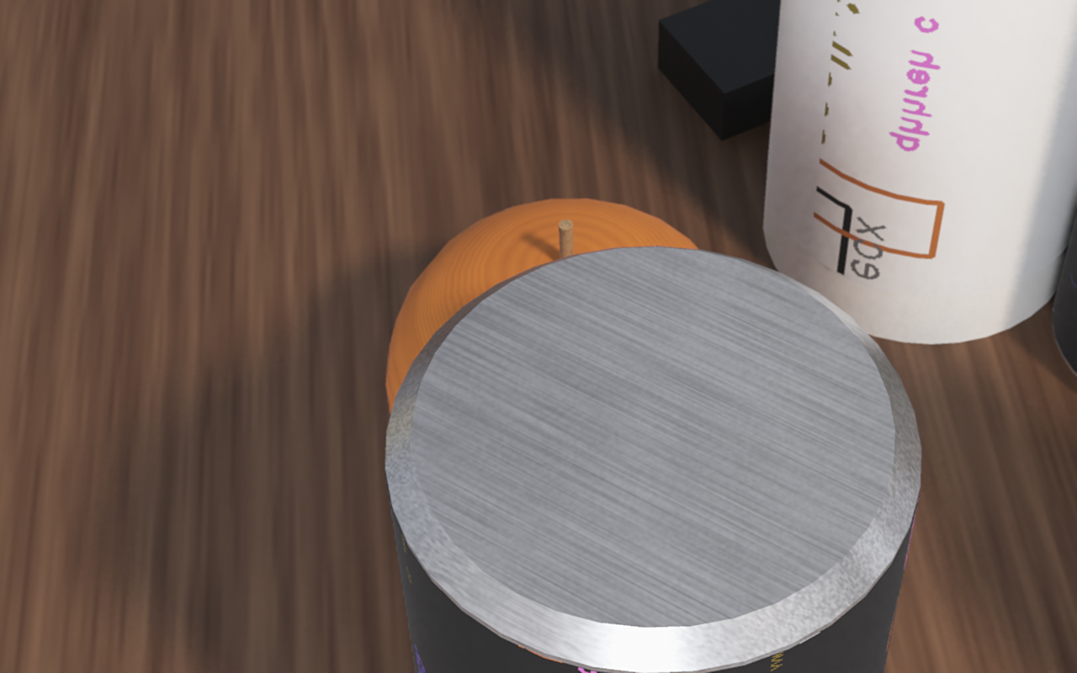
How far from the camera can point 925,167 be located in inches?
14.89

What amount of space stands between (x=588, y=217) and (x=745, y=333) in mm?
87

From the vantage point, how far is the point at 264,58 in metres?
0.48

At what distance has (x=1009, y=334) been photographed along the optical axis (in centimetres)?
41.8

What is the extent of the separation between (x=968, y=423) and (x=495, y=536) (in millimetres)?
176

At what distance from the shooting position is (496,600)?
0.819ft

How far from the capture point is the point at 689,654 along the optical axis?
245mm

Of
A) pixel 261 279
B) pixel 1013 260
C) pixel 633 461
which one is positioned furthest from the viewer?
pixel 261 279

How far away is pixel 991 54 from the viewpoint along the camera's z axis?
35.5 cm

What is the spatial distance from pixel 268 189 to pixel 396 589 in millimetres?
117

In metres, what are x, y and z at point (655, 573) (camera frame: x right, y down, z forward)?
(0.015, 0.030, 0.250)

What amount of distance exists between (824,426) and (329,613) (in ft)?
0.47

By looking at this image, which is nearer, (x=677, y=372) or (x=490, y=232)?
(x=677, y=372)

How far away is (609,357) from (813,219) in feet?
0.47

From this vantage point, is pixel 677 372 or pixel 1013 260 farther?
pixel 1013 260

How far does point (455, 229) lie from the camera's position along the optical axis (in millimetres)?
444

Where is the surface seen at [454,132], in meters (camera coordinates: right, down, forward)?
(-0.020, -0.049, 0.465)

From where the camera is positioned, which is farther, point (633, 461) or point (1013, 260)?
point (1013, 260)

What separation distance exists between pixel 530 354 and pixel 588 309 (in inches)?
0.46

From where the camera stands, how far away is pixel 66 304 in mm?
432

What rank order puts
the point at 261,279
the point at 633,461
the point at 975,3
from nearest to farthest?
1. the point at 633,461
2. the point at 975,3
3. the point at 261,279

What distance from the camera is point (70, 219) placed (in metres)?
0.45

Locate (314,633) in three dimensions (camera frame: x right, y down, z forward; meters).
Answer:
(-0.043, 0.057, 0.374)
